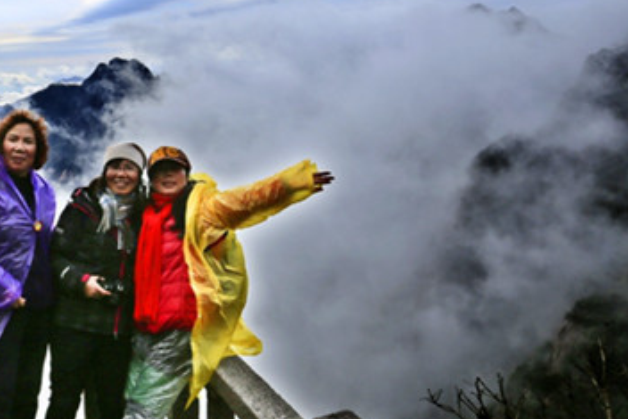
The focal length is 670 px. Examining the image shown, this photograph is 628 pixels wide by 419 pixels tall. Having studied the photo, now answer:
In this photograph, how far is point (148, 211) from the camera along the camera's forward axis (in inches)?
170

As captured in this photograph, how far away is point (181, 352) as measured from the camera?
4.34 m

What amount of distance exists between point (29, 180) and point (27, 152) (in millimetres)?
254

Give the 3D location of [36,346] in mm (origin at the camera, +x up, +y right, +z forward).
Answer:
(-920, -1824, 4199)

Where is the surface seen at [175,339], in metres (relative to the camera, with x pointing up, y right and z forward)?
(-0.84, -0.91, 4.31)

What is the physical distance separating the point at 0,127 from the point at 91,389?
1.90 meters

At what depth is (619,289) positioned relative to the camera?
64674mm

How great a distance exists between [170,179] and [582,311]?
219ft

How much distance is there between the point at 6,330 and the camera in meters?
3.96

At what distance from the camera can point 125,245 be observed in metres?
4.17

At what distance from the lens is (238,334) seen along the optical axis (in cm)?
453

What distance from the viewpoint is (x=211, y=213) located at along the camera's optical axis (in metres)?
4.21

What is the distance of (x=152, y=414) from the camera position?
14.2 ft

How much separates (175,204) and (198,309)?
0.69m

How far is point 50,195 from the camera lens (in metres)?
4.16

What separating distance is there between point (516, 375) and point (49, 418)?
62.3 m

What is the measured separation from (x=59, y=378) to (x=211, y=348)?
100cm

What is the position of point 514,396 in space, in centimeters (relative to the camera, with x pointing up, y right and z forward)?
(-1584, 1608, 6464)
